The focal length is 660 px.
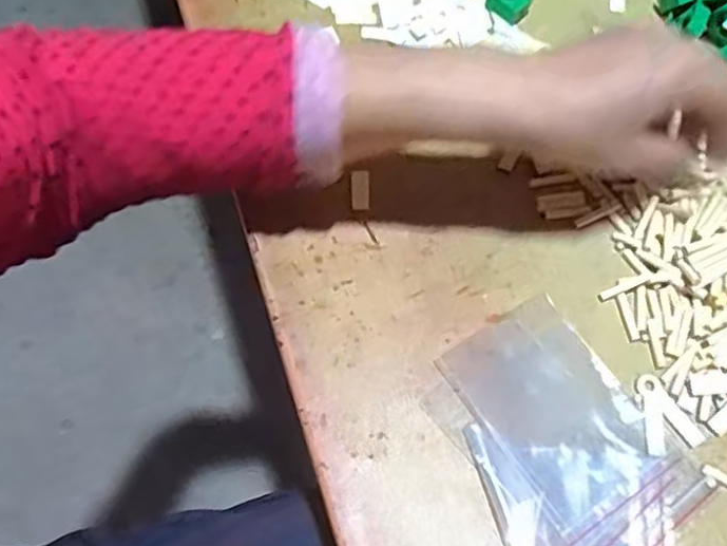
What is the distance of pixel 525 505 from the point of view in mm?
325

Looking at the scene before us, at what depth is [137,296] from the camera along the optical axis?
1.133m

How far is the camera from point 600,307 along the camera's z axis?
381 mm

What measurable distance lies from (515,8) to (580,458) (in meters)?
0.311

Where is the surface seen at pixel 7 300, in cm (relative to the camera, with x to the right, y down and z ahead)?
(-58.8, 5.1, 109.9)

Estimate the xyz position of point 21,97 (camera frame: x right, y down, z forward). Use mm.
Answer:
(-143, -71, 287)

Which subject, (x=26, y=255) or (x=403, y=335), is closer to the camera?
(x=26, y=255)

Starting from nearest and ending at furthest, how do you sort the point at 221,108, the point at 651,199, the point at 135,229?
the point at 221,108
the point at 651,199
the point at 135,229

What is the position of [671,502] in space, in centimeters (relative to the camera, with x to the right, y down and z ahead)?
(16.1, 12.1, 33.0)

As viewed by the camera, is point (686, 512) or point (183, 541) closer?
point (686, 512)

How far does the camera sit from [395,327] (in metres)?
0.373

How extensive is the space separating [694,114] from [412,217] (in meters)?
0.162

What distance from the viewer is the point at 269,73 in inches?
12.23

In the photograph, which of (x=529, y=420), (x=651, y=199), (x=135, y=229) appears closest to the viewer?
(x=529, y=420)

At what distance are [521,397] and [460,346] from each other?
0.044 metres

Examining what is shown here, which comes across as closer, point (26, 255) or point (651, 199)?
point (26, 255)

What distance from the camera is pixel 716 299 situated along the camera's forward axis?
0.370 meters

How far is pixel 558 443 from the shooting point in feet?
1.129

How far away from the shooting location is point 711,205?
0.394 m

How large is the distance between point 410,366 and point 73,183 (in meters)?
0.193

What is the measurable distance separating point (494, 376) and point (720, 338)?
129 mm

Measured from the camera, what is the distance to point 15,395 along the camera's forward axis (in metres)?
1.046

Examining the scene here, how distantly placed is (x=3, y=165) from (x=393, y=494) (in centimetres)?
22.9
